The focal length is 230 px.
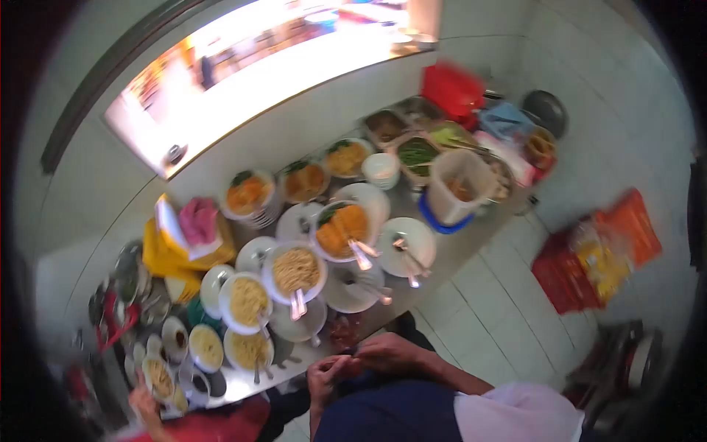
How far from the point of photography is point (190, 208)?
0.558 meters

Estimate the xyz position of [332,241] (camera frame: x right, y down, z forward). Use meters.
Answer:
(-0.069, 0.069, 0.580)

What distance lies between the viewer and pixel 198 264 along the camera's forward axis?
526mm

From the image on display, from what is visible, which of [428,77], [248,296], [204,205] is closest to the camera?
[248,296]

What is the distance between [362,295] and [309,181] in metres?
0.412

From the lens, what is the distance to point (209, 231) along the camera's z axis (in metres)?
0.578

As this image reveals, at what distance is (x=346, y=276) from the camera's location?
0.607m

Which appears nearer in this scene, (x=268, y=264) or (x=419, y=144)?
(x=268, y=264)

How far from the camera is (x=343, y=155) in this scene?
76.4 centimetres

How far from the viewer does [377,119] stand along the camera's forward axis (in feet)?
2.691

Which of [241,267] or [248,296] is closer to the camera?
[248,296]

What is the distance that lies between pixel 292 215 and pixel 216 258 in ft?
0.919

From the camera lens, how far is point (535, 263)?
4.220 ft

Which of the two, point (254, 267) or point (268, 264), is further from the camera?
point (254, 267)

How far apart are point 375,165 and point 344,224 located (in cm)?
20.4

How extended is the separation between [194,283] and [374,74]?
953 millimetres

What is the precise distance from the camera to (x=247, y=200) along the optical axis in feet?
1.947

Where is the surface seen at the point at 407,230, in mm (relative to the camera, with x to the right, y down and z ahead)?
(142, 47, 658)

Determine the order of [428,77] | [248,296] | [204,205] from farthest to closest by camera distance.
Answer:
[428,77]
[204,205]
[248,296]

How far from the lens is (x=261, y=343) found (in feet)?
1.753

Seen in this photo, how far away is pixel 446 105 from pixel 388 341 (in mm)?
777

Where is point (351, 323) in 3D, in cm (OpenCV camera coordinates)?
(-2.0, 29.8, 56.8)

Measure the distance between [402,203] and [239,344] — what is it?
717 millimetres
